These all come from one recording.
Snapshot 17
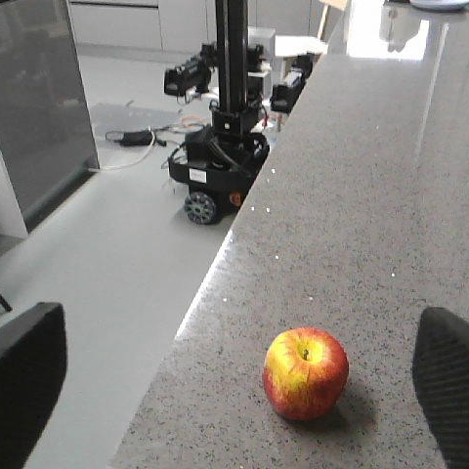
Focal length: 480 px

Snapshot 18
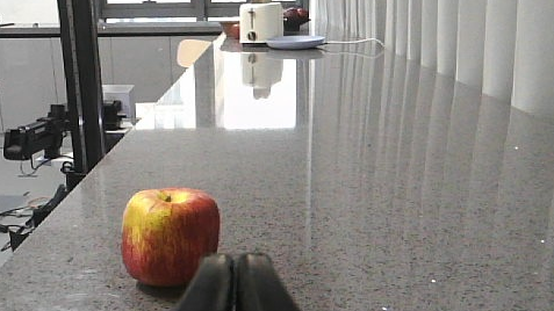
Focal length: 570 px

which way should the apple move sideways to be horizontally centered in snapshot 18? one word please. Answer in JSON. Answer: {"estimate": "right"}
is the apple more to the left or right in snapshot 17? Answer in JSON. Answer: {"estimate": "right"}
